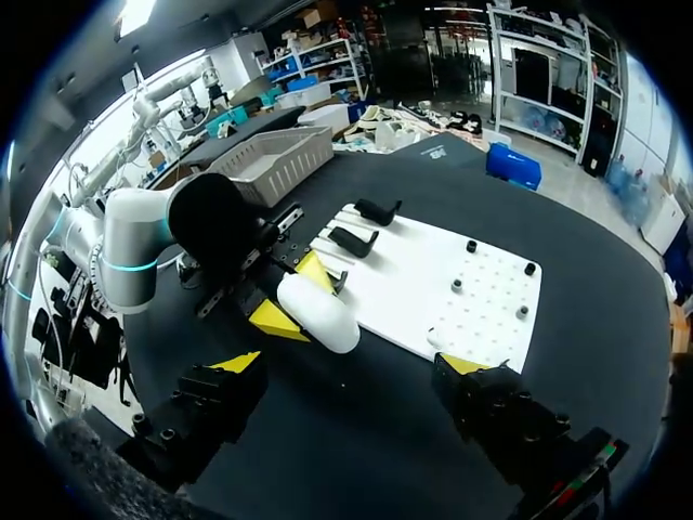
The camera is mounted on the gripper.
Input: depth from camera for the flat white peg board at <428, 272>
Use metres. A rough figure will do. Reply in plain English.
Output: Close to 0.25 m.
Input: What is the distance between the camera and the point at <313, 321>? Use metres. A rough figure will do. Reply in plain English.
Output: Maybe 0.12 m.
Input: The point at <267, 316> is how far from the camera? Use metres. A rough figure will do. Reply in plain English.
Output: 0.14 m, roughly.
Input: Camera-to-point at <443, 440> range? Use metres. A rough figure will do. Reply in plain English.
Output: Somewhere near 0.15 m.
